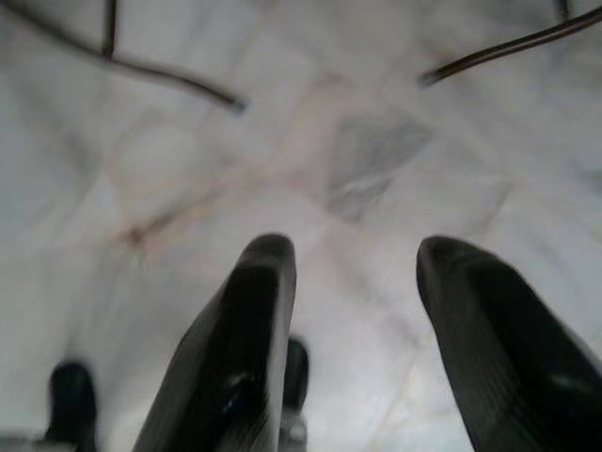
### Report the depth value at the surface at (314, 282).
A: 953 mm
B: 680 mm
B

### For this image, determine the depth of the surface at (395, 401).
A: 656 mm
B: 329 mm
A

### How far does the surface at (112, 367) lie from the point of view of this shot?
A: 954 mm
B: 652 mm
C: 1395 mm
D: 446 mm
B

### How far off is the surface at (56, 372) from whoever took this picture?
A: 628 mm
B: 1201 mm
A

